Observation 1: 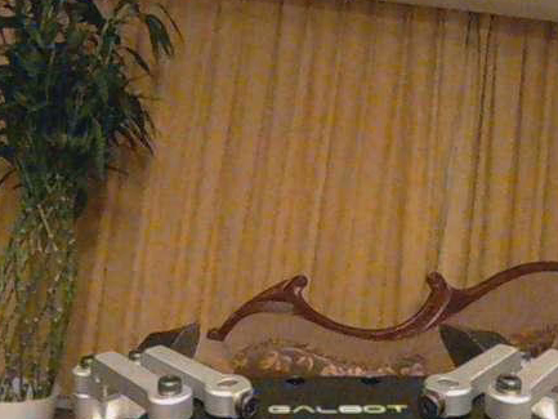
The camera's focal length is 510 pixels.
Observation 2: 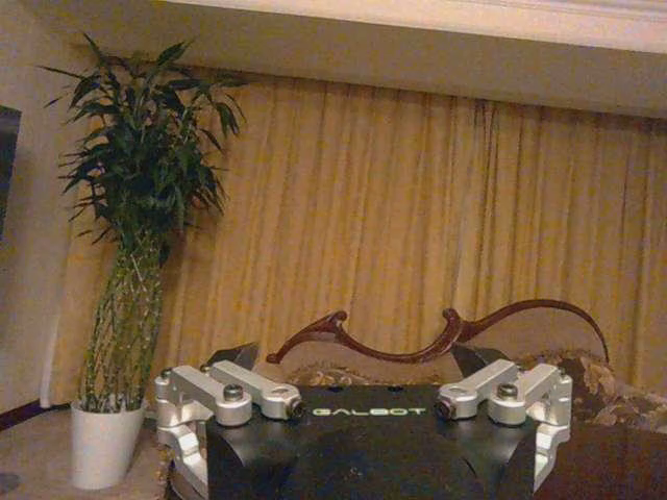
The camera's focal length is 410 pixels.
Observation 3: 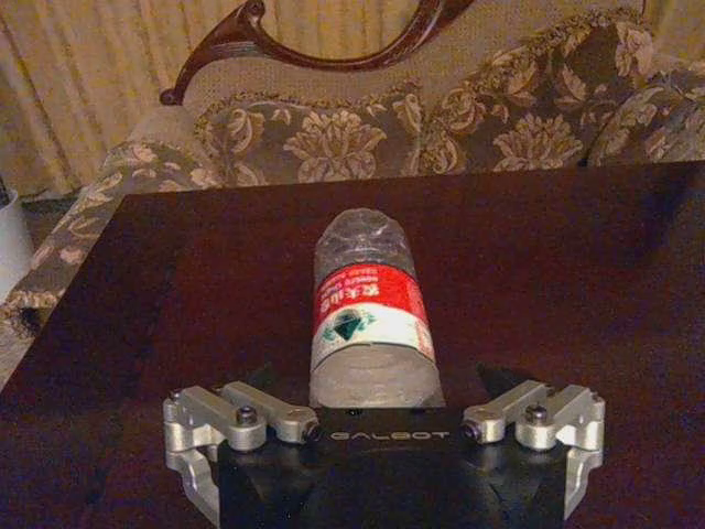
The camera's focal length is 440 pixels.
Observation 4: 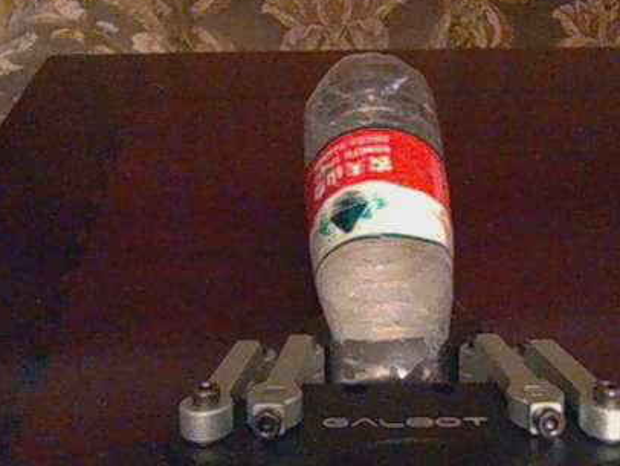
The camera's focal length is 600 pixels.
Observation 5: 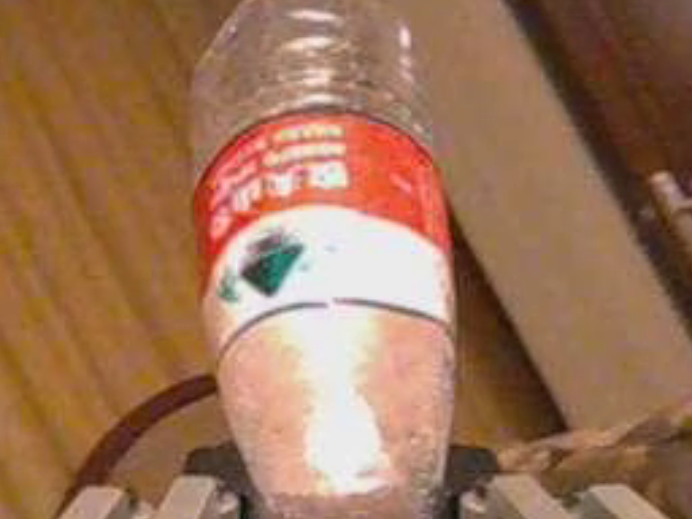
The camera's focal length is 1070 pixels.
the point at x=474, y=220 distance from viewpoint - 2.60 meters.
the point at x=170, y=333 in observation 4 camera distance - 0.27 meters.
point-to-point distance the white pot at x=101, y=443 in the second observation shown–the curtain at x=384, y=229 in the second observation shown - 1.88 meters.
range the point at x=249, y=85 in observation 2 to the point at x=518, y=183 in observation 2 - 1.87 meters.
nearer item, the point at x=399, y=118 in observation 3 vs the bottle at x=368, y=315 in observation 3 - The bottle at x=368, y=315 in observation 3.
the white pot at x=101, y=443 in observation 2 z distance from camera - 1.81 meters.
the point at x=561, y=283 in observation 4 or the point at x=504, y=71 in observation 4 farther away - The point at x=504, y=71 in observation 4.
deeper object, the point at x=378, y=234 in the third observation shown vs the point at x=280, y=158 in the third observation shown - The point at x=280, y=158 in the third observation shown.
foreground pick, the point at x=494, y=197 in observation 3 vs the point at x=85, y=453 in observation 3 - The point at x=85, y=453 in observation 3.
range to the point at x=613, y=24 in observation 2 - 1.90 meters.
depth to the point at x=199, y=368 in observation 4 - 0.26 meters.
